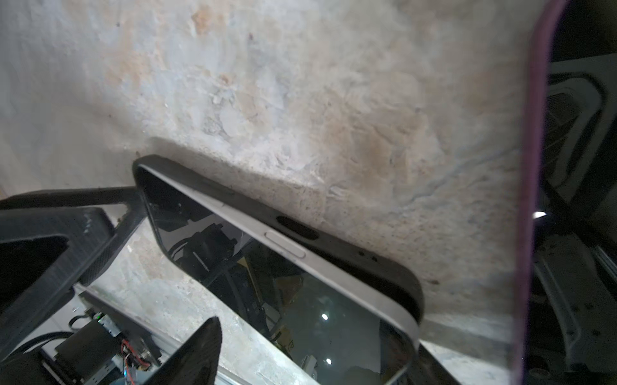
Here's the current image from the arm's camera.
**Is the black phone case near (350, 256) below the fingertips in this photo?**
No.

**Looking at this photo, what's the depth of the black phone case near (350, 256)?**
79 millimeters.

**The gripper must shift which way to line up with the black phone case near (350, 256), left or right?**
Right.

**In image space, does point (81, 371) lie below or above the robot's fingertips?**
Below.

